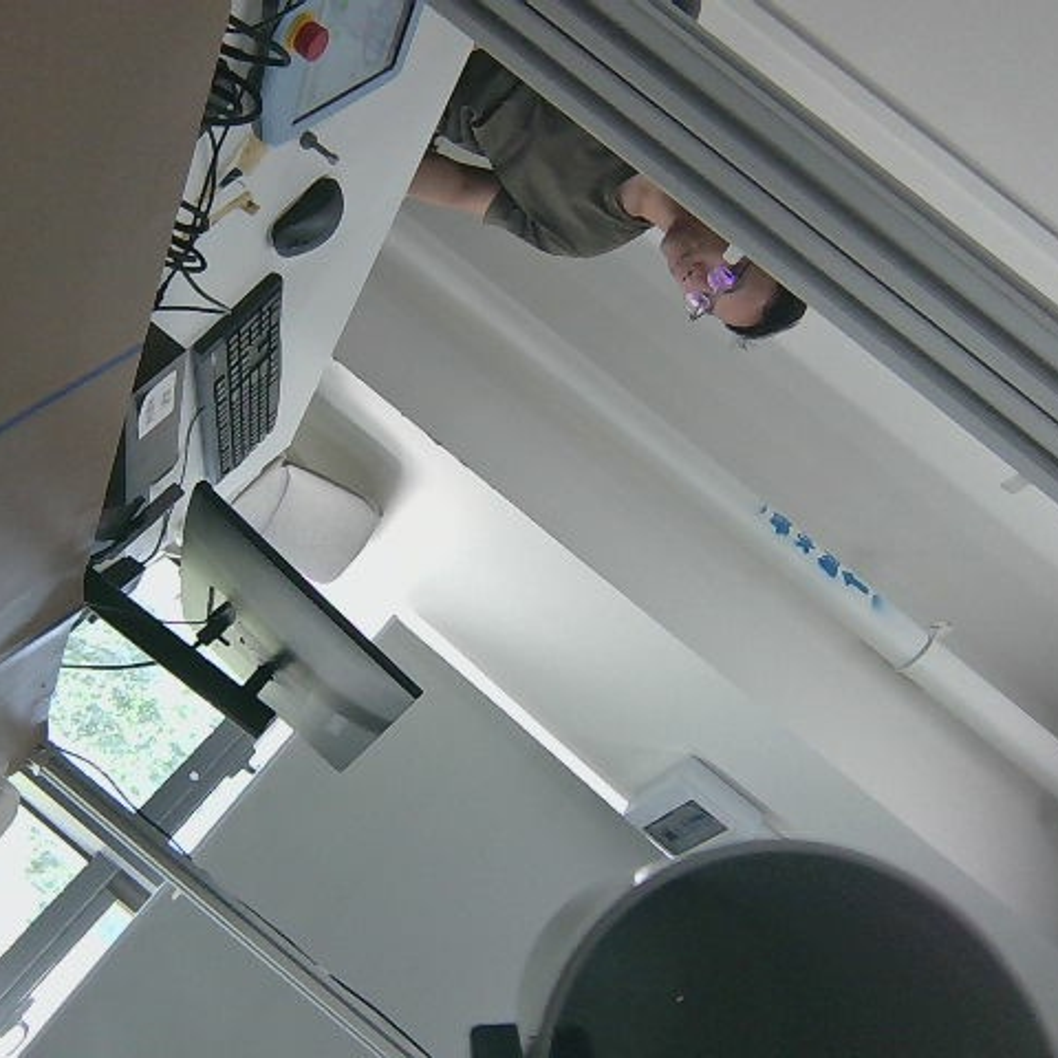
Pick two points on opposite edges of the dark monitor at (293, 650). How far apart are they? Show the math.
Physical size ≈ 30.8 cm
Edge pixels: (183, 544), (378, 732)
Apparent size = √((378 − 183)² + (732 − 544)²) = 271 px
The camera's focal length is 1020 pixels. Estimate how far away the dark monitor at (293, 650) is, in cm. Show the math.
Distance = focal length × physical size ÷ apparent size = 1020 × 30.8 ÷ 271 = 115.9 cm
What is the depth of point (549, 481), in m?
2.480
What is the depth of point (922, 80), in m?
2.112
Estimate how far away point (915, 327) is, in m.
0.468
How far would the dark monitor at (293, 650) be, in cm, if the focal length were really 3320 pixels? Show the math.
Distance = focal length × physical size ÷ apparent size = 3320 × 30.8 ÷ 271 = 377.3 cm
